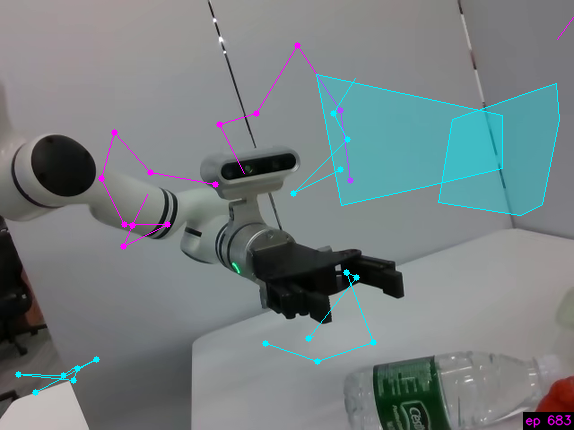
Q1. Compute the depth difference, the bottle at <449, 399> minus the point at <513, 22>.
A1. approximately -377 millimetres

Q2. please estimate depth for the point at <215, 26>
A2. approximately 859 millimetres

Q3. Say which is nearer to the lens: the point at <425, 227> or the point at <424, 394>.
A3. the point at <424, 394>

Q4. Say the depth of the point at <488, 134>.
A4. approximately 968 millimetres

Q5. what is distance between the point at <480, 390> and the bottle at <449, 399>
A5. approximately 27 millimetres

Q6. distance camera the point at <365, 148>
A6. approximately 932 millimetres

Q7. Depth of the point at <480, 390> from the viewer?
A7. approximately 437 millimetres

